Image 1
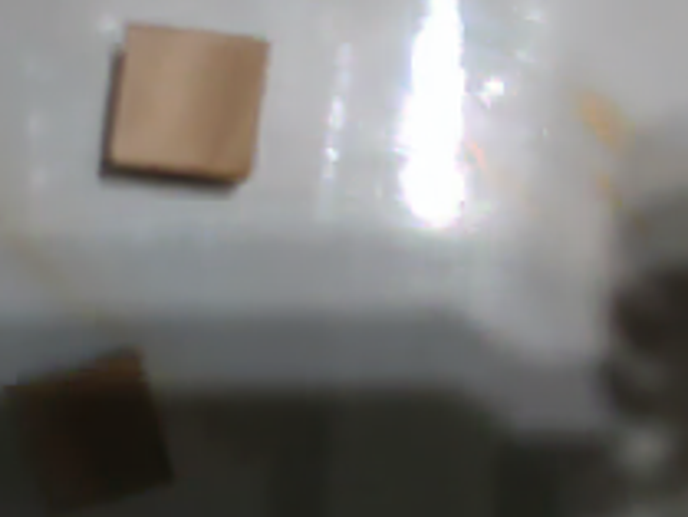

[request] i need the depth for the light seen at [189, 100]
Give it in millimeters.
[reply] 201 millimetres
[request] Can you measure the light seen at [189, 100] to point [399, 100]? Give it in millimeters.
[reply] 37 millimetres
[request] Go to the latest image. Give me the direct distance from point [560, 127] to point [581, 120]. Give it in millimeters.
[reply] 3 millimetres
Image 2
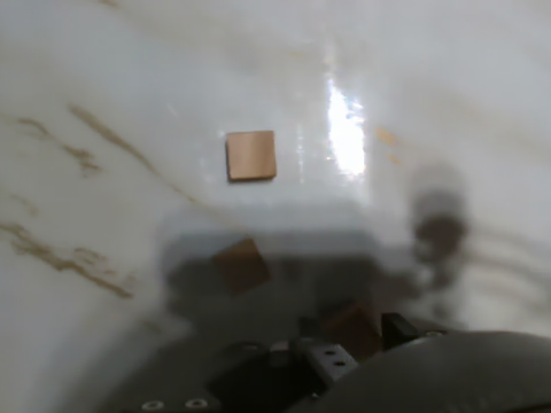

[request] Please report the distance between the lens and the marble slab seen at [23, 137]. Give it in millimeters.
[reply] 235 millimetres
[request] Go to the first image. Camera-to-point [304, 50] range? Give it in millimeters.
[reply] 222 millimetres
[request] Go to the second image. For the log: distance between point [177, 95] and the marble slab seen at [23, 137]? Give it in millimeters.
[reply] 73 millimetres
